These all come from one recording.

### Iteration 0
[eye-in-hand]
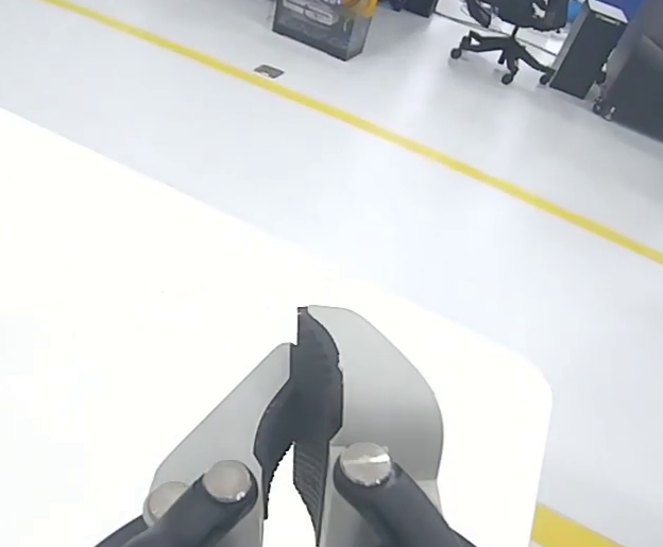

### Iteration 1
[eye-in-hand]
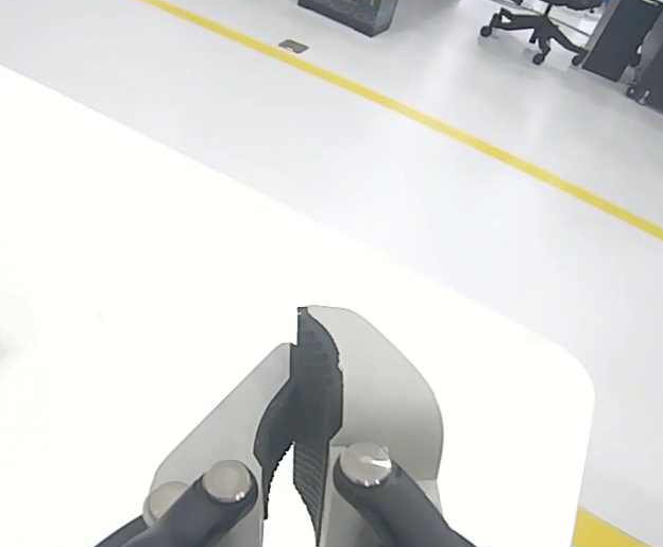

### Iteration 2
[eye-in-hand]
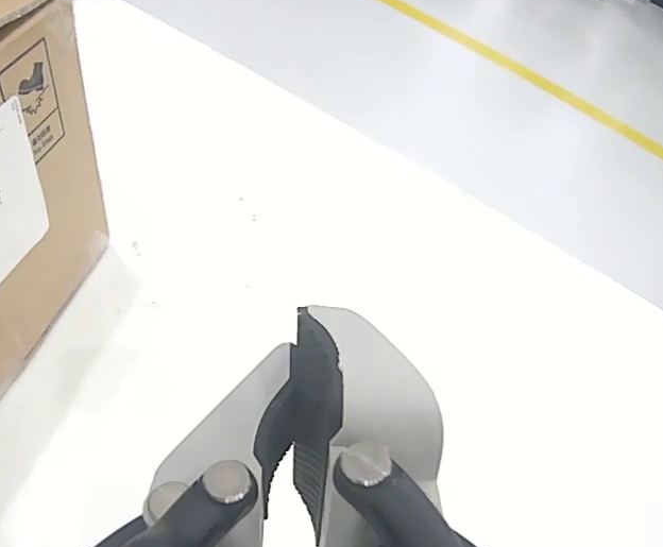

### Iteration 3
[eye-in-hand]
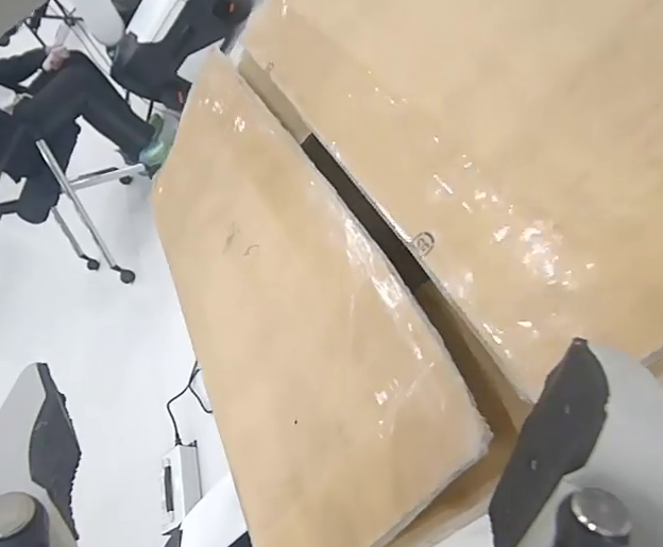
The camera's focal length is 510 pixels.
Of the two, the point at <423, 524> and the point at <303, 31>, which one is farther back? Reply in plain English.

The point at <303, 31> is further away.

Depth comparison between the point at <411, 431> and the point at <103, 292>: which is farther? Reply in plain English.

The point at <103, 292> is deeper.

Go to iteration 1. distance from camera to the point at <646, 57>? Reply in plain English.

The point at <646, 57> sits about 3.2 metres away.

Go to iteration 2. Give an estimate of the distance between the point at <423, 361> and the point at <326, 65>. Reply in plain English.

1.6 metres

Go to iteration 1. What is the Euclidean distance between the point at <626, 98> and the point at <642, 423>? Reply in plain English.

Roughly 2.5 metres.

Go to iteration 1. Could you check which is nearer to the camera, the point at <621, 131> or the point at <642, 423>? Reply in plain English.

The nearer one is the point at <642, 423>.

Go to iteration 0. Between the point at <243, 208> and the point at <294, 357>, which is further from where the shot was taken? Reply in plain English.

The point at <243, 208> is the farther one.

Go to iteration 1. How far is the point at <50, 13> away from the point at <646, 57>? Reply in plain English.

It comes to 3.2 metres.

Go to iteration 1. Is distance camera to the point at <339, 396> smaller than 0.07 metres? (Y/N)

N

